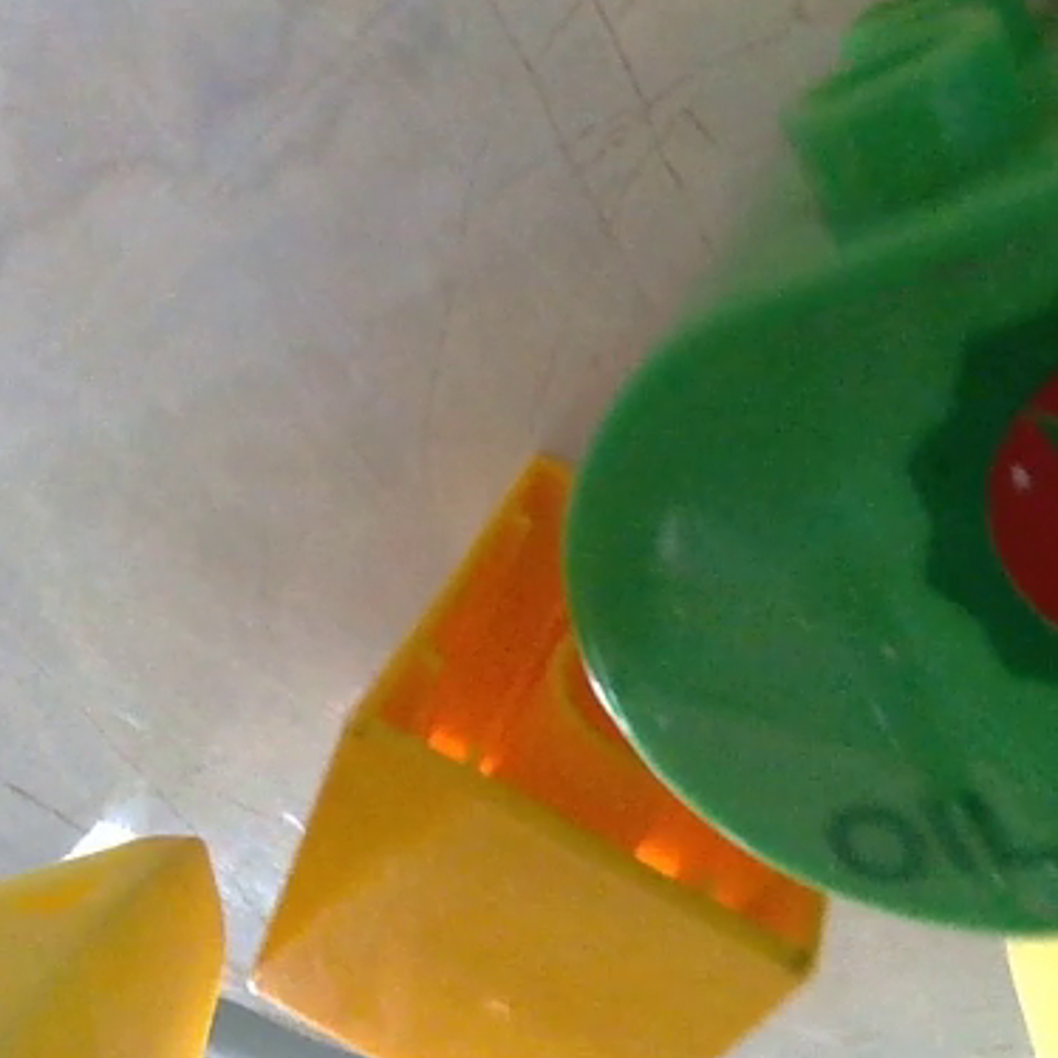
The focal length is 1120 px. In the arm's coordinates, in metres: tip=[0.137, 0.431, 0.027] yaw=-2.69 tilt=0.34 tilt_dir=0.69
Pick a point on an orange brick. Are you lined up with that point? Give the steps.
Orange brick: pixel (521, 949)
Going straight down, the gripper lands at: (610, 889)
Offset right in the image ≈ -0.002 m
Offset up in the image ≈ 0.008 m (as if seen from straight overhead; perspective puts the point's pixel below the landing spot)
Image right, in the arm's axes = (cos(yaw), sin(yaw)) = (cos(-2.69), sin(-2.69)) = (-0.900, -0.436)
Image up, in the arm's axes = (-sin(yaw), cos(yaw)) = (0.436, -0.900)
Move = offset right * image right + offset up * image up = -0.002 * (-0.900, -0.436) + 0.008 * (0.436, -0.900) = (0.005, -0.006) m
Target = tip + move = (0.137, 0.431) + (0.005, -0.006) = (0.142, 0.425) m
Length of the move = sqrt(0.005^2 + (-0.006)^2) = 0.008 m
Lined up (within 0.02 m)? 0.008 < 0.02, so yes
